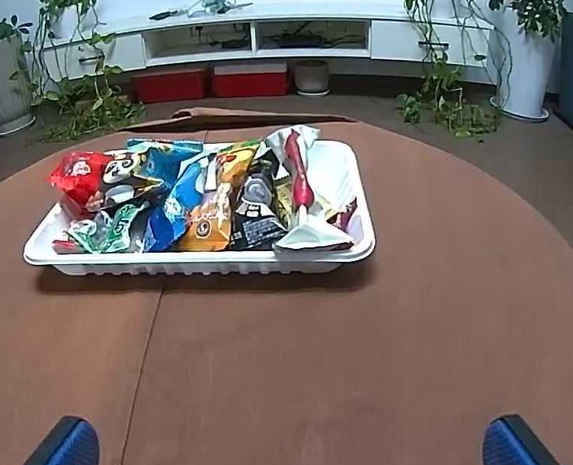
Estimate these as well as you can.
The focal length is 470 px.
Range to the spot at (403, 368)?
Roughly 30.0 centimetres

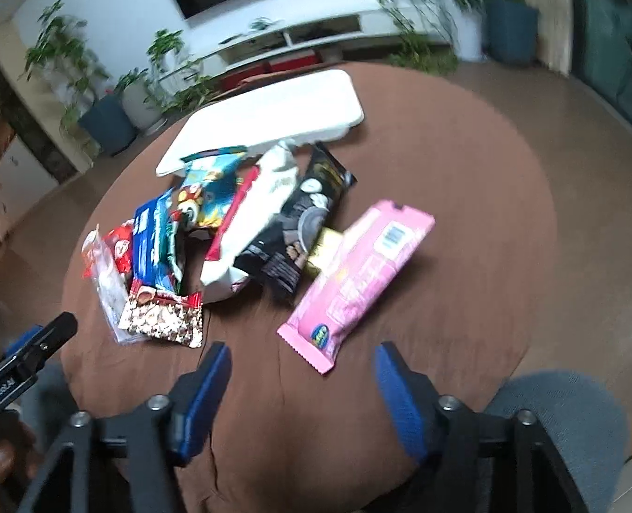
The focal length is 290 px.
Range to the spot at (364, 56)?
Roughly 183.9 centimetres

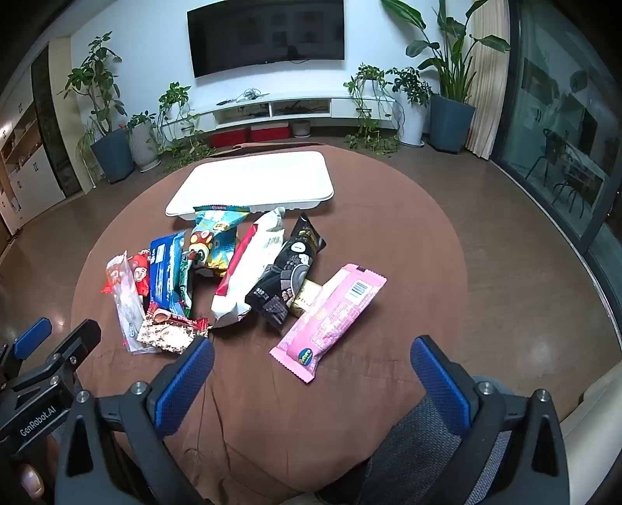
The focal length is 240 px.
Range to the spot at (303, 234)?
Roughly 28.9 centimetres

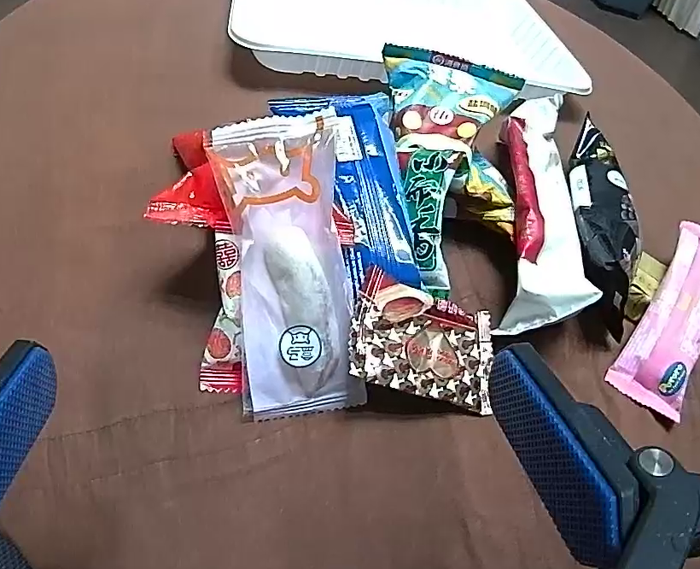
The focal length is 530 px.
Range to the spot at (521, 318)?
Roughly 28.5 centimetres

